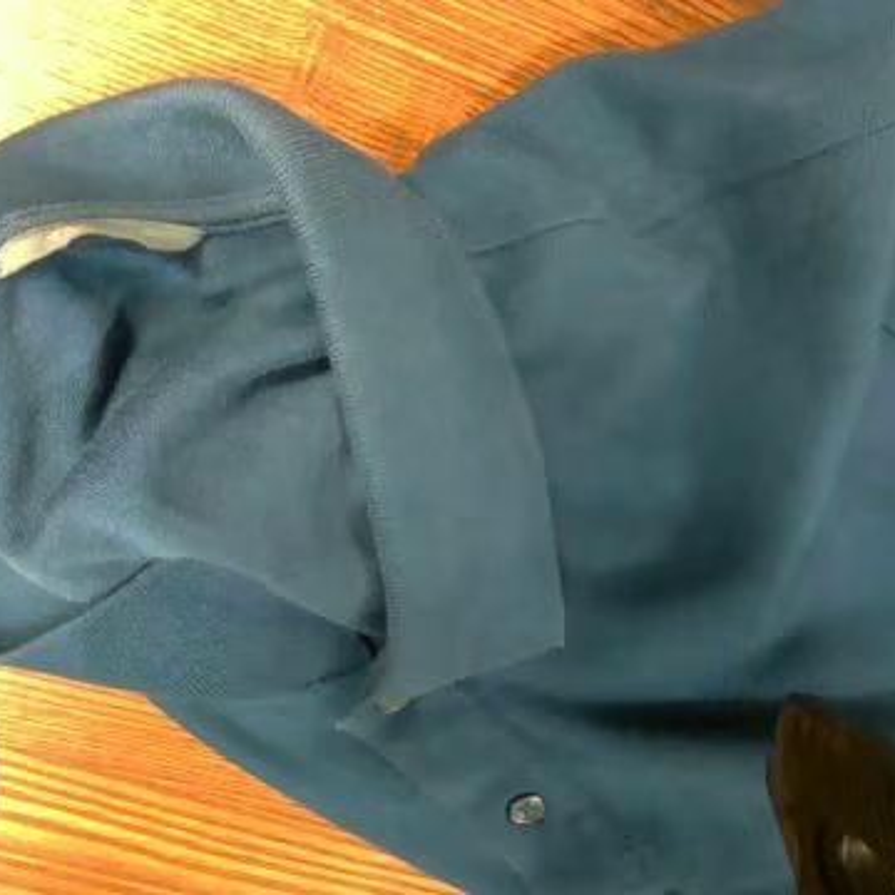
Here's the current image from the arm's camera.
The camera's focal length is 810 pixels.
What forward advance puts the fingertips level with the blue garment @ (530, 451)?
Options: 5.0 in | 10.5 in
5.0 in
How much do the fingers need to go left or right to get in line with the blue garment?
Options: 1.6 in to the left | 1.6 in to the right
1.6 in to the right
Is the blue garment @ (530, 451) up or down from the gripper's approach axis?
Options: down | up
down
